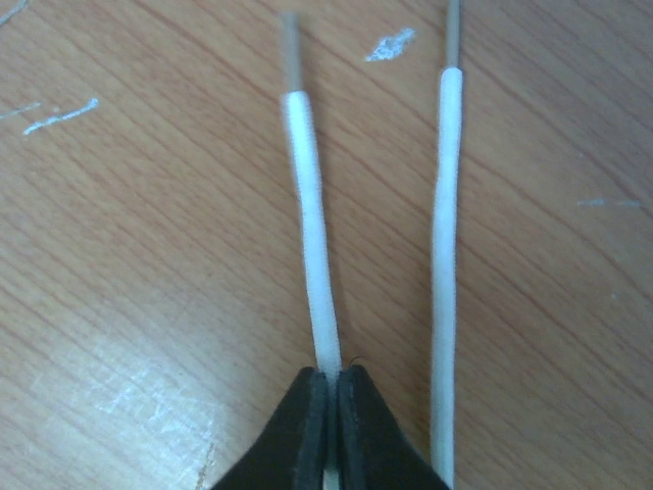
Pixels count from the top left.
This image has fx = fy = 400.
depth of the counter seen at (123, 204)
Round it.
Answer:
4 in
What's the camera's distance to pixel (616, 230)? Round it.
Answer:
4 in
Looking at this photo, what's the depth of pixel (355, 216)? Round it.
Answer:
4 in
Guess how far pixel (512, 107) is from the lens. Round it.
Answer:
4 in
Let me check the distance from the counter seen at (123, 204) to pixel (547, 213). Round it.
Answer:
4 in
